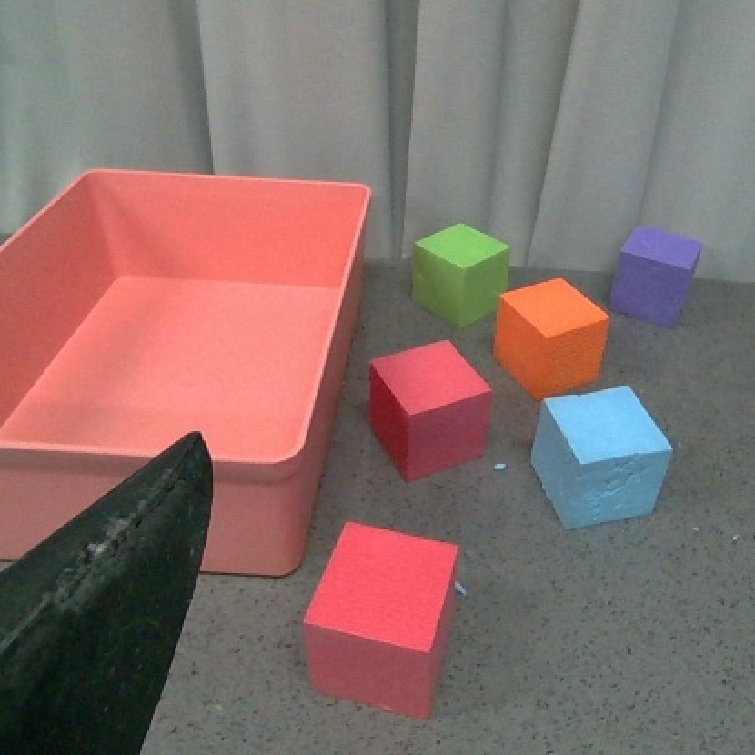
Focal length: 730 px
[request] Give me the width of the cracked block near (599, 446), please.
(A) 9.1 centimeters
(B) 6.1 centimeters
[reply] A
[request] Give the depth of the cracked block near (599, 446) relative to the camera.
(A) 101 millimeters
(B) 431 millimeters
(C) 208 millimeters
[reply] B
